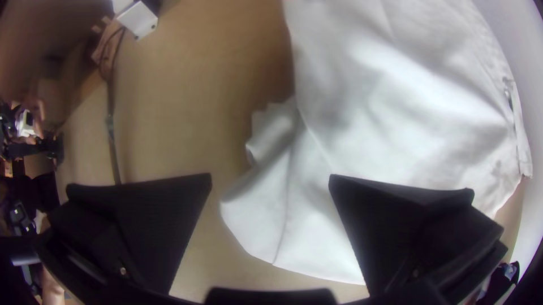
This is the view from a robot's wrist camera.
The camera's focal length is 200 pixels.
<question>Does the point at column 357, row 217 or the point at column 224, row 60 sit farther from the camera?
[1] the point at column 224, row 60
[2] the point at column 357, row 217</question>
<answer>1</answer>
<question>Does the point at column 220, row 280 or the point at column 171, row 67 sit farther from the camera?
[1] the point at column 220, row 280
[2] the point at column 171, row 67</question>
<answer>2</answer>
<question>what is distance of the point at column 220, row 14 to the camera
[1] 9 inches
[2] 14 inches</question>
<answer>1</answer>
